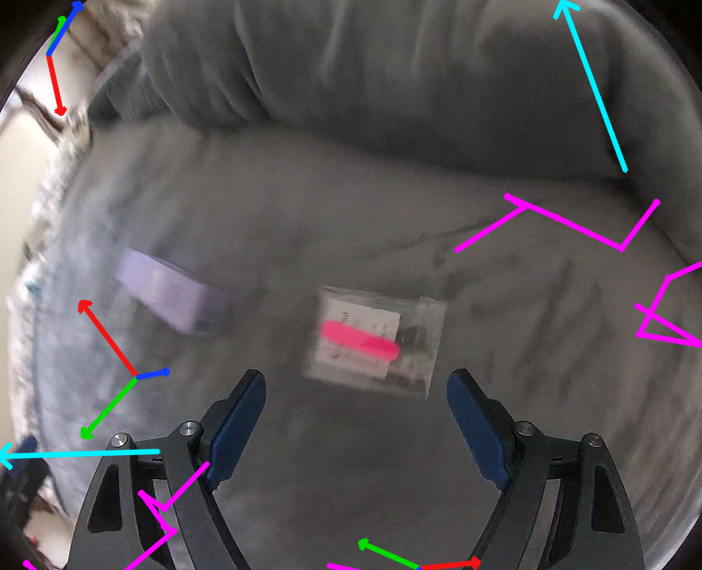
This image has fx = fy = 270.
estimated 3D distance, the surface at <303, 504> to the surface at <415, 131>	25 centimetres.
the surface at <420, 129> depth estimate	14 centimetres.
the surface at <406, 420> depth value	14 centimetres.
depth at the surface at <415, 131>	14 centimetres.
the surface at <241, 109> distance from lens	18 centimetres.
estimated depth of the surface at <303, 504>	14 centimetres.
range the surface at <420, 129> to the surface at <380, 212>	6 centimetres.
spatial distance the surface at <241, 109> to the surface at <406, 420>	28 centimetres.
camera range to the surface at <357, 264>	17 centimetres.
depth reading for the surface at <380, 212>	17 centimetres.
